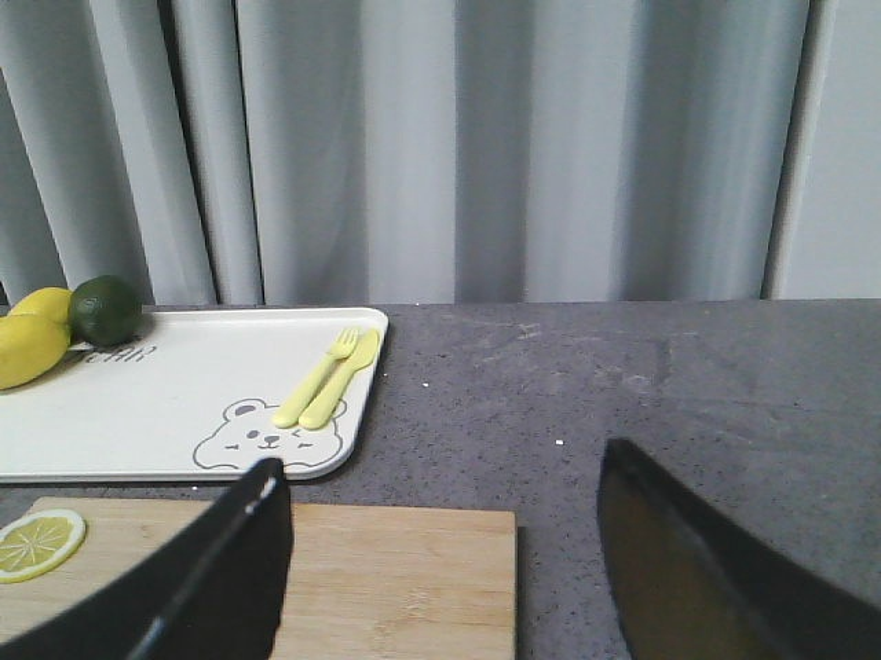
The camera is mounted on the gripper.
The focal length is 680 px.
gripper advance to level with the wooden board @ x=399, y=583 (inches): 8.1
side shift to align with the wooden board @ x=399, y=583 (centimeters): 2.5 to the left
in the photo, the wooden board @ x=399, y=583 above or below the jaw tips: below
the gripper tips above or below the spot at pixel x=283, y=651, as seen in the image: above
